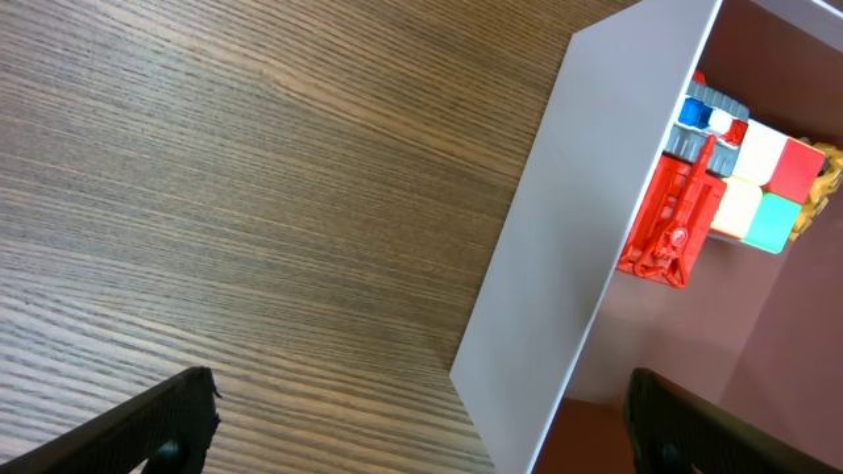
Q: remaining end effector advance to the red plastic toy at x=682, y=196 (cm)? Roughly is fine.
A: 8
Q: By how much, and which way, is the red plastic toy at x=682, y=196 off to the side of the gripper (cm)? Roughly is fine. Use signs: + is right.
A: 10
